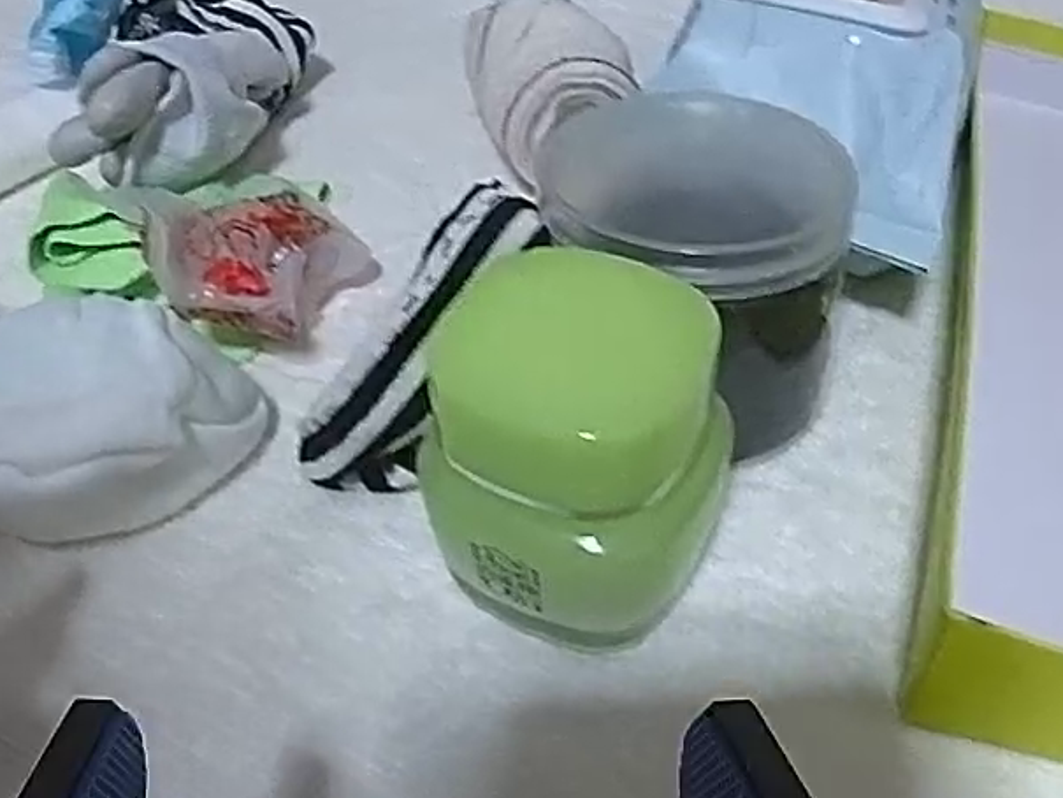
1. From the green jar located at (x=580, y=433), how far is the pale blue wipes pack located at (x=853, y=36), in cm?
15.6
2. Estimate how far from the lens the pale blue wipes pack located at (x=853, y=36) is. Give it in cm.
24.6
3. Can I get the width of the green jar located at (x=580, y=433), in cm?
5.5
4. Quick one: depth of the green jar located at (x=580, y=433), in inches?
6.6
